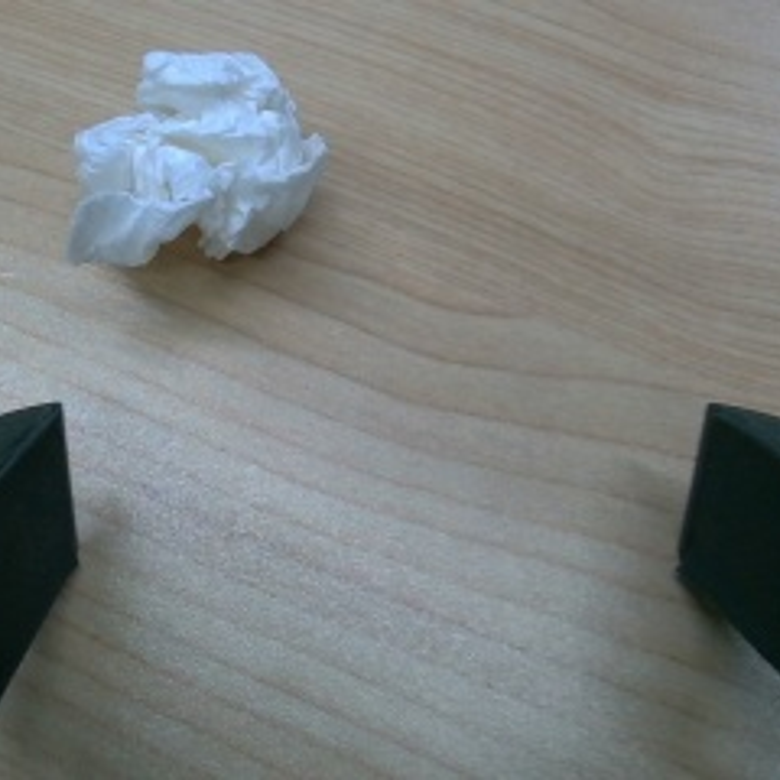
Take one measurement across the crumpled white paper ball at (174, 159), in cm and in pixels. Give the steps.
Actual span ≈ 3.7 cm
Opposite edges: (76, 159), (323, 159)
Span in the image = 323 - 76 = 247 px
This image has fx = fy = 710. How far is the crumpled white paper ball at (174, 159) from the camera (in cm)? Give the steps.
Distance = focal length × actual span / span in the image = 710 × 3.7 / 247 = 10.6 cm
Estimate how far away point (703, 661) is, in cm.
9.4
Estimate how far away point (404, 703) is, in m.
0.092
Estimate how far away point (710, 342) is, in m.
0.115
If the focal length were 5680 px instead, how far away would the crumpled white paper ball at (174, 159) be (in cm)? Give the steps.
Distance = focal length × actual span / span in the image = 5680 × 3.7 / 247 = 85.1 cm
